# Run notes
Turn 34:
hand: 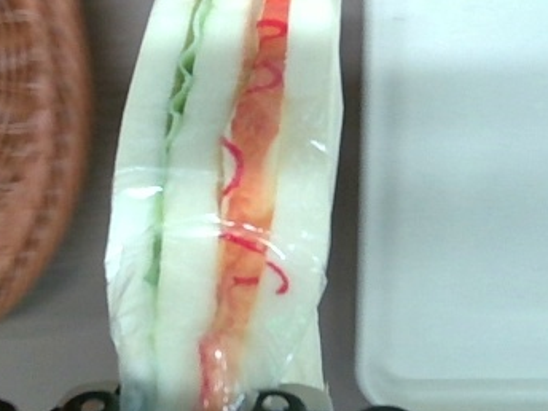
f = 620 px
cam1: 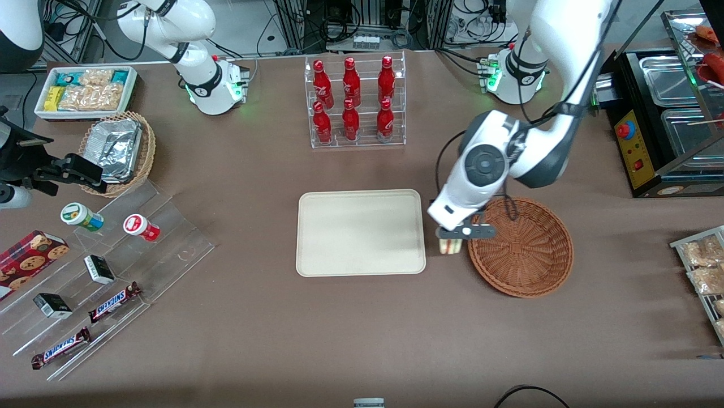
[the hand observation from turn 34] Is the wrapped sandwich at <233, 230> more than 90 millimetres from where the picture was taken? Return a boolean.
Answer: True
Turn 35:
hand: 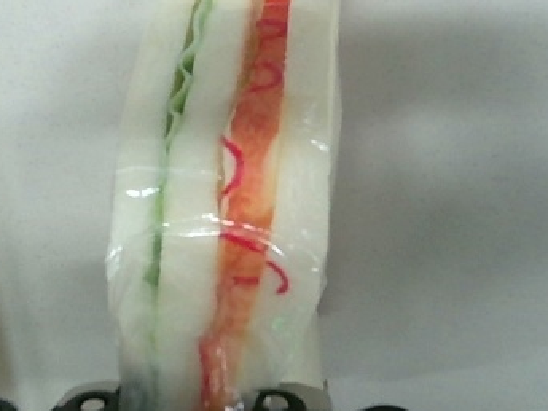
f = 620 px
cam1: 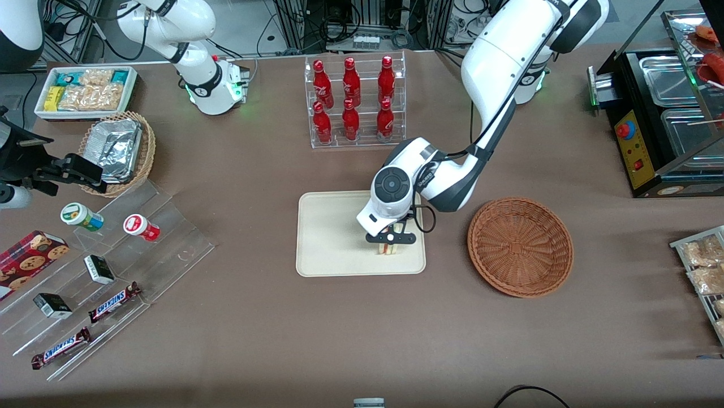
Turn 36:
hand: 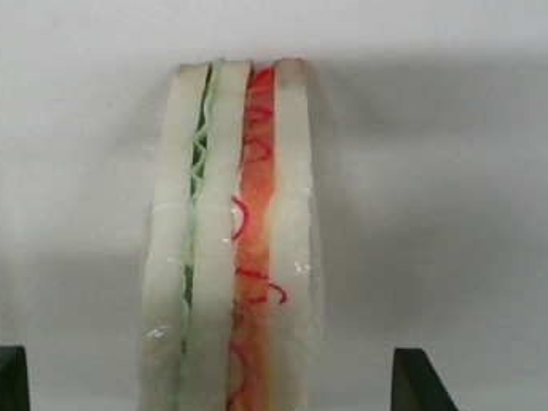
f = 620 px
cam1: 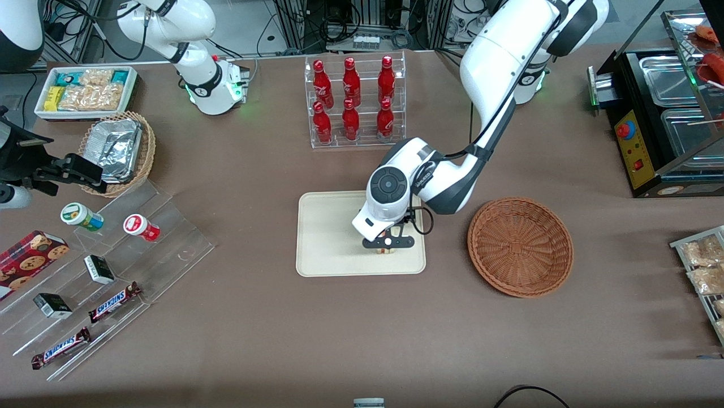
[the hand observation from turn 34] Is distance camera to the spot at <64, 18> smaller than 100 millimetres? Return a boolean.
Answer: False
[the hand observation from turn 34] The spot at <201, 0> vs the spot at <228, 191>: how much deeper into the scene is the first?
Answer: 30 millimetres
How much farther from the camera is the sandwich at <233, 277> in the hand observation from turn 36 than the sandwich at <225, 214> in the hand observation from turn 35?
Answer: 48 millimetres
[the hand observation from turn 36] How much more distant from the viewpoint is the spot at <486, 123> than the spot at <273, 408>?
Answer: 65 millimetres
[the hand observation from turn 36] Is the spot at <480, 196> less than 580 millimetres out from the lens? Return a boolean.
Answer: True
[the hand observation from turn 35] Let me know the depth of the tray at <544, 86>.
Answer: 198 millimetres
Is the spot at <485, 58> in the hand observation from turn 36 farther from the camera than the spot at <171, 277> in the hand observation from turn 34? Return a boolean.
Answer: True
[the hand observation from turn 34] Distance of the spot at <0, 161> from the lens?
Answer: 295 millimetres
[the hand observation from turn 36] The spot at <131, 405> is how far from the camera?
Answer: 277 millimetres
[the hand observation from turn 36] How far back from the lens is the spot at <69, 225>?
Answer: 246 millimetres
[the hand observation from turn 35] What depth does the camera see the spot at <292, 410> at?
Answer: 119 millimetres
